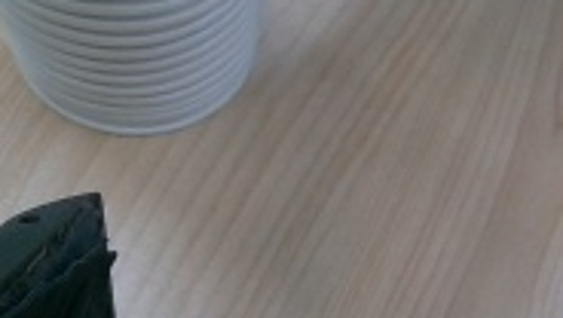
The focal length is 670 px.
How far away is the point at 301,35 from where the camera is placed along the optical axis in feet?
0.71

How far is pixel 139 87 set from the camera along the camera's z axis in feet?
0.57

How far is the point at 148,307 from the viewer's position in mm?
173

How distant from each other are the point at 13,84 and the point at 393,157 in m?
0.11

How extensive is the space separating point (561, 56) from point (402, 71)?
0.06 meters

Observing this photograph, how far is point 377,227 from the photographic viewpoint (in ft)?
0.62

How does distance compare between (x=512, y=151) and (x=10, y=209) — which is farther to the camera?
(x=512, y=151)

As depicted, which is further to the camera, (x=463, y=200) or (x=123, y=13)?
(x=463, y=200)

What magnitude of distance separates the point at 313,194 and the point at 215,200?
28 millimetres

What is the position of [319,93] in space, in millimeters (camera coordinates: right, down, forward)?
(12, -20, 207)

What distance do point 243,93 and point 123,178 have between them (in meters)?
0.04

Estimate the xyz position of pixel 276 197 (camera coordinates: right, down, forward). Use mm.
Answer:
(-1, 11, 190)

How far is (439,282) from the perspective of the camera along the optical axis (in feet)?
0.60

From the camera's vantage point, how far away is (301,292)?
0.587 ft

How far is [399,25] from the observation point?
0.728 feet

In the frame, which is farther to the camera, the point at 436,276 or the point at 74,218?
the point at 436,276

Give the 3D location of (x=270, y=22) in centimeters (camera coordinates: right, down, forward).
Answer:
(-0.3, -4.3, 21.7)

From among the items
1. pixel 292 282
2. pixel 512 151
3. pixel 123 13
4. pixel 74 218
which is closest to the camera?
pixel 74 218

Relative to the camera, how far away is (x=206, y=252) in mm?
181

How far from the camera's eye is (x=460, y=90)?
21.3 cm

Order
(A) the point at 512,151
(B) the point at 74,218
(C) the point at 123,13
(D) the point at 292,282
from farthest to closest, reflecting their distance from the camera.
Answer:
(A) the point at 512,151
(D) the point at 292,282
(C) the point at 123,13
(B) the point at 74,218

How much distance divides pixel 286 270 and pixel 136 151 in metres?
0.06
